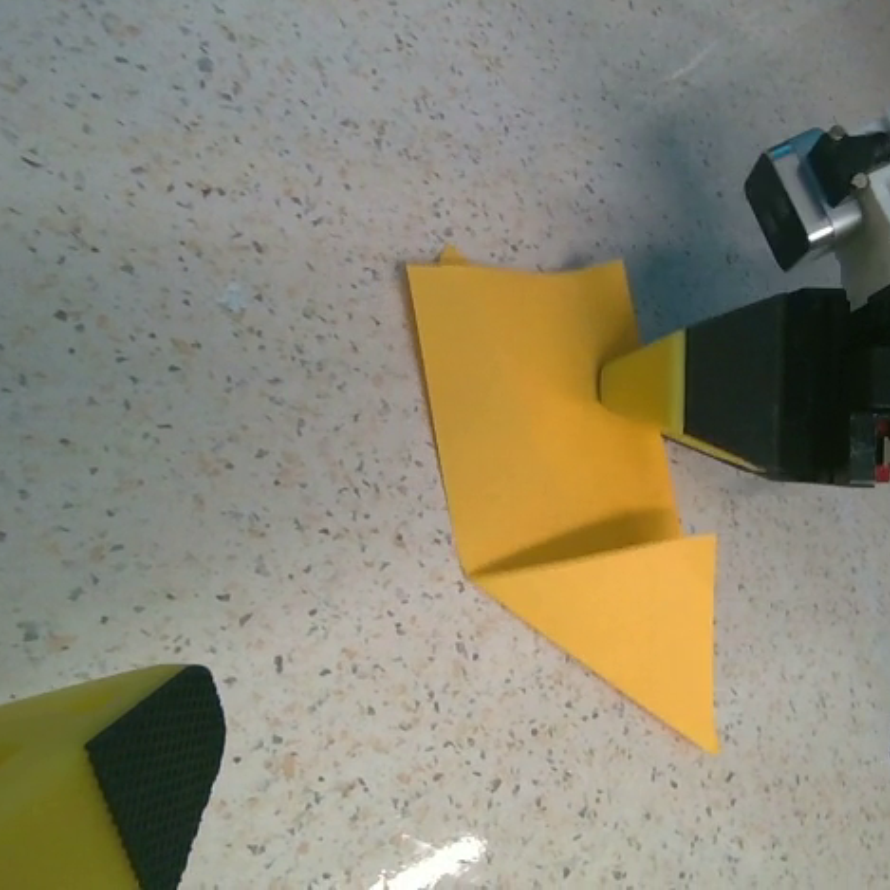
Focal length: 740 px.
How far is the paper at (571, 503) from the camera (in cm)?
26.2
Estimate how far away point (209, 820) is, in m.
0.17
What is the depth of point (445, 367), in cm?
23.9
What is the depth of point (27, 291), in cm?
16.6
